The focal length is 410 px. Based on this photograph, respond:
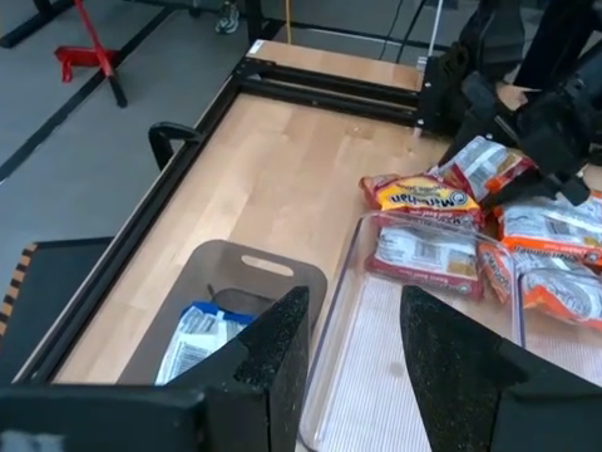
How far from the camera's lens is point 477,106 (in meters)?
0.413

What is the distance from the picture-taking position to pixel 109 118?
2.005 meters

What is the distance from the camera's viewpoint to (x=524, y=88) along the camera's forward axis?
732mm

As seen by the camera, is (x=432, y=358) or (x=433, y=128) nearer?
(x=432, y=358)

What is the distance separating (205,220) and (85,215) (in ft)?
4.308

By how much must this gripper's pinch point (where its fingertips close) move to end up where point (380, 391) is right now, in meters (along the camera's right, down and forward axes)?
(0.066, 0.146, 0.295)

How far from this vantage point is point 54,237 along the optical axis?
1560 millimetres

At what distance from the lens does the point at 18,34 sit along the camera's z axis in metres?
2.431

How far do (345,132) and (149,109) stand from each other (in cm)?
167.5

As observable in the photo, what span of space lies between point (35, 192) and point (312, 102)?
1.509 metres

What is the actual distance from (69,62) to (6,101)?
37.9 centimetres

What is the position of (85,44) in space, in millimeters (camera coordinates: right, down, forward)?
(-1259, -1062, 2419)

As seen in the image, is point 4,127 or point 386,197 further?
point 4,127

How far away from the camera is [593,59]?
0.367m

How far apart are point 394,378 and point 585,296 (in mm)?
212

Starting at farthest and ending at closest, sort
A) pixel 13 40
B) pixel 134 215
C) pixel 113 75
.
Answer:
pixel 13 40 > pixel 113 75 > pixel 134 215

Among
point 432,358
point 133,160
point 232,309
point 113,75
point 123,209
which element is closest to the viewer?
point 432,358

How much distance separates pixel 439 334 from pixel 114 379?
41.6cm

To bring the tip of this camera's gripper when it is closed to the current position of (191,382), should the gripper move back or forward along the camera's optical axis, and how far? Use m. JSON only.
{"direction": "back", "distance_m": 0.049}

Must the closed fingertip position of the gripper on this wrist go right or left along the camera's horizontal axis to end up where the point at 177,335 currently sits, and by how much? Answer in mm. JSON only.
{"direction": "left", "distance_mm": 128}

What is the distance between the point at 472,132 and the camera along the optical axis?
434 mm

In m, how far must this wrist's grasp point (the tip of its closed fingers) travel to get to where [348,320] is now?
0.355

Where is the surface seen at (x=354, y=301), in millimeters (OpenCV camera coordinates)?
(62, 87, 465)

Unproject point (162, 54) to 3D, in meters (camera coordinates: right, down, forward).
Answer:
(-0.795, -0.985, 2.366)

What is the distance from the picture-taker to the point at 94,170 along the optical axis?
1.785 m

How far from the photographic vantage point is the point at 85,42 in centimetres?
243.9

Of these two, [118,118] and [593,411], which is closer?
[593,411]
